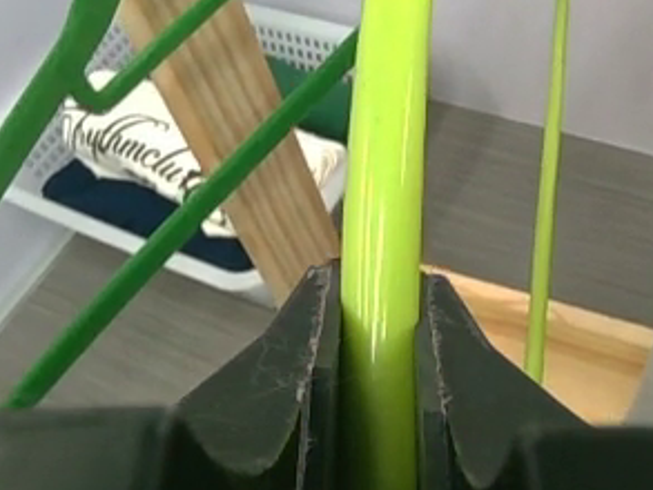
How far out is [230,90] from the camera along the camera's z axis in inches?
14.17

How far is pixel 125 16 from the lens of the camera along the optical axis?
1.025 feet

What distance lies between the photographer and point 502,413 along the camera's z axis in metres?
0.086

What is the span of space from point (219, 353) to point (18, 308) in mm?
209

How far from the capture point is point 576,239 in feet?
2.297

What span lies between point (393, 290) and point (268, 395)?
30 millimetres

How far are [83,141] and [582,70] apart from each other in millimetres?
430

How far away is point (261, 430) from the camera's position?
82mm

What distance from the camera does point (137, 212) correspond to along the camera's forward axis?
2.440 ft

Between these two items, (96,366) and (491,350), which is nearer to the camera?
(491,350)

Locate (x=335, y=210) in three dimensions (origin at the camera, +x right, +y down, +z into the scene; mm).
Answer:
(8, -27, 666)

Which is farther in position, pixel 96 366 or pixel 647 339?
pixel 96 366

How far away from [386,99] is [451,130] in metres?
0.690

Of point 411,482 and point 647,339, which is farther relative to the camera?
point 647,339

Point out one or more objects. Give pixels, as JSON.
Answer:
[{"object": "lime hanger", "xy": [388, 108]}]

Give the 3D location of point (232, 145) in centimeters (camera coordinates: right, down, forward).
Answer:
(-3.9, -4.2, 37.2)

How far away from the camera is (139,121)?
74.3 centimetres

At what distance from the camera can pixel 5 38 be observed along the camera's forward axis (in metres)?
0.794
